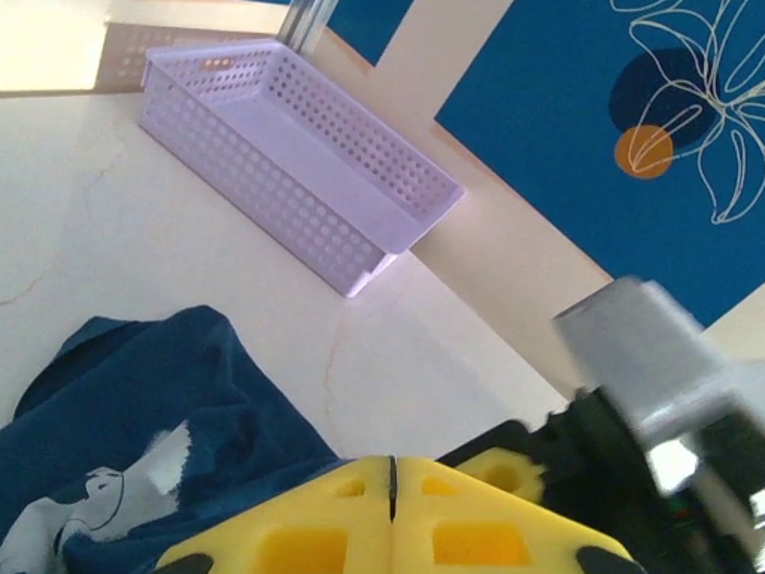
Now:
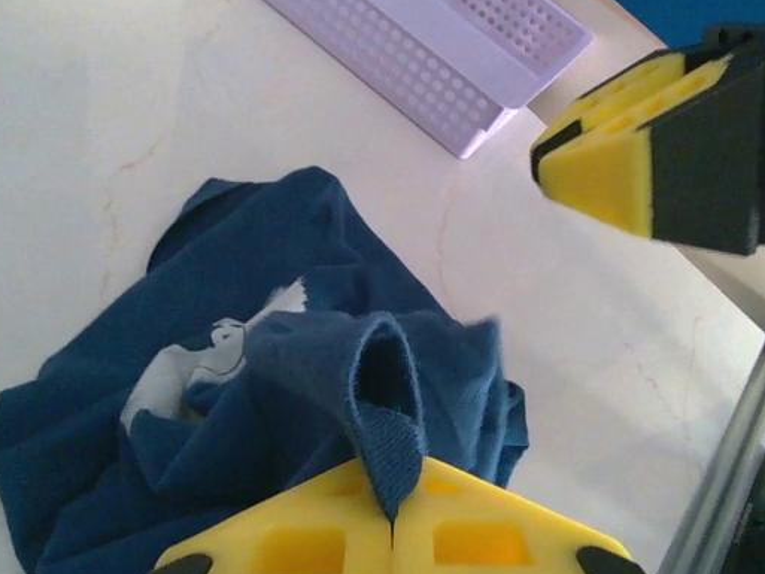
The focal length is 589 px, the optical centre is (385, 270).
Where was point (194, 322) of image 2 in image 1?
[66, 472]
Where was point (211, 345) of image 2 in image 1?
[85, 496]
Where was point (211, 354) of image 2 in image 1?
[83, 506]
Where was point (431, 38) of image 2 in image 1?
[320, 184]
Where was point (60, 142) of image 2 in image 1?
out of view
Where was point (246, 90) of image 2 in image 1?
[137, 228]
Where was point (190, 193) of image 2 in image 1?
[69, 332]
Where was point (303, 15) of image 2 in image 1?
[198, 160]
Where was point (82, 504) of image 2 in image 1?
out of view
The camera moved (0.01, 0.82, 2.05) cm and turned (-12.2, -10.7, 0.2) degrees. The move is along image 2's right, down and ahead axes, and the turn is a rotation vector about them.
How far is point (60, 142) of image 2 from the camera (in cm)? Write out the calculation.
Match in image 1: out of view, so can't triangulate
Estimated depth ≈ 41.9 cm
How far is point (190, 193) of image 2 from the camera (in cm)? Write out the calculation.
Match in image 1: (69, 332)
Lens distortion: small
Without the rotation = (69, 332) rotated by (12.2, 10.7, -0.2) degrees = (199, 207)
Shift in y = 207 − 193 = 14 px
Pixels from centre = 207 − 270 = -63 px
Depth = (focal length × move down − pixels from centre × move ahead) ÷ shift = (589 × 0.82 − (-63) × 2.05) ÷ 14 = (482.98 − (-129.15)) ÷ 14 = 612.13 ÷ 14 = 43.7 cm
